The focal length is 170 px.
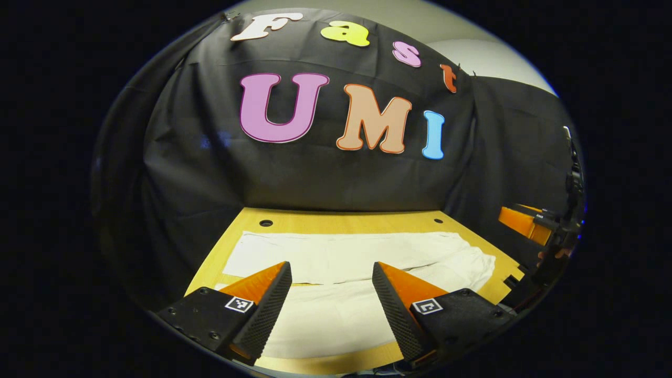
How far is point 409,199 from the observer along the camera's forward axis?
0.633 meters

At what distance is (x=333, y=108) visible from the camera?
0.437m

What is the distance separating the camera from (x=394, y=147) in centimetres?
52.7

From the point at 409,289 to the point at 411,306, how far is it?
0.084ft

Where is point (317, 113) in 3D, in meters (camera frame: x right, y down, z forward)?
(-0.053, -0.258, 0.436)

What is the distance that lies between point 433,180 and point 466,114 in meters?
0.394

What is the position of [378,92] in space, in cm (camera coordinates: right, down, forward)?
(13.5, -36.0, 43.3)

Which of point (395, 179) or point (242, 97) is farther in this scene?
point (395, 179)

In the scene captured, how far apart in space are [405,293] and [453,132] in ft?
2.276

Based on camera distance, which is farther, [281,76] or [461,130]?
[461,130]

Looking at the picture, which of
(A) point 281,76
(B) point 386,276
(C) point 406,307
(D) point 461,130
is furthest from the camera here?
(D) point 461,130

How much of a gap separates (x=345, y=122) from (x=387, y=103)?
167 millimetres

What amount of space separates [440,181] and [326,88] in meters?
0.579

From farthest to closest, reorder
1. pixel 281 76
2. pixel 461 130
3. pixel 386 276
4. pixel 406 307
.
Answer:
pixel 461 130 > pixel 281 76 > pixel 386 276 > pixel 406 307

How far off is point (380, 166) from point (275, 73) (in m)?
0.487

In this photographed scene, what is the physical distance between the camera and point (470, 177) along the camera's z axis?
0.547 meters

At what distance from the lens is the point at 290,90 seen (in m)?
0.387

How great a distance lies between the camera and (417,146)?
1.769 feet

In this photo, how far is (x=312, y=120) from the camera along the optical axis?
17.42 inches

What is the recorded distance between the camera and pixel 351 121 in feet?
1.524

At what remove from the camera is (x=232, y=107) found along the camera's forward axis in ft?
1.224

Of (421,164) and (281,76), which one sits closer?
(281,76)

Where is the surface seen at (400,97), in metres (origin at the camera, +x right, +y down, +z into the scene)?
(0.216, -0.362, 0.452)
